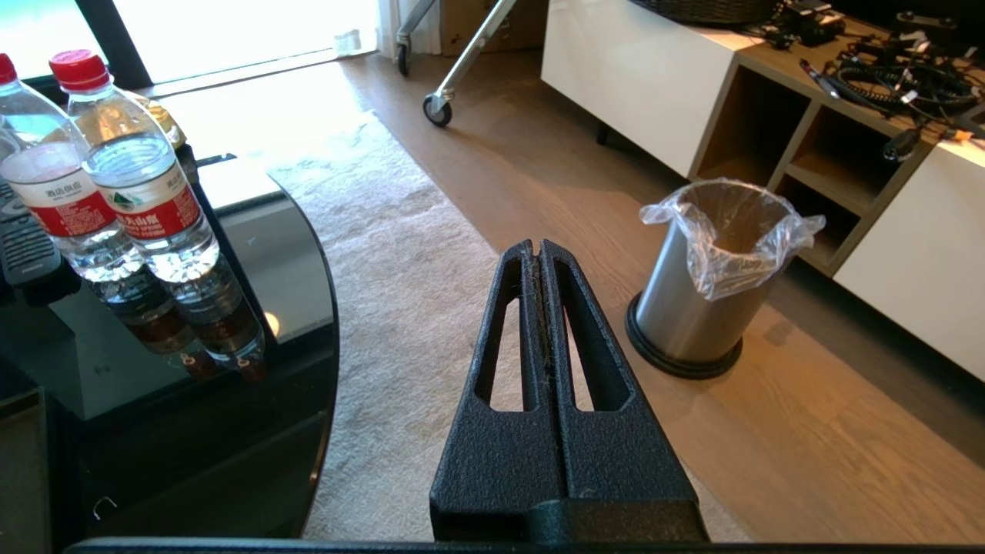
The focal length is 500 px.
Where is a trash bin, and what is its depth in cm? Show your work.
Position in the image: (740, 231)
Opposite edges: (642, 355), (754, 185)
Size in the image = sqrt((754 - 642)**2 + (355 - 185)**2) = 204 px
Real size ~ 36.3 cm
Depth = focal length * real size / size in the image = 500 * 36.3 / 204 = 89.0 cm
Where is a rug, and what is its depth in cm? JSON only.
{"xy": [412, 258], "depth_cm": 113.9}
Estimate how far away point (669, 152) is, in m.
1.222
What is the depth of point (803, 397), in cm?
92.6
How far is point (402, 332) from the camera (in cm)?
99.8
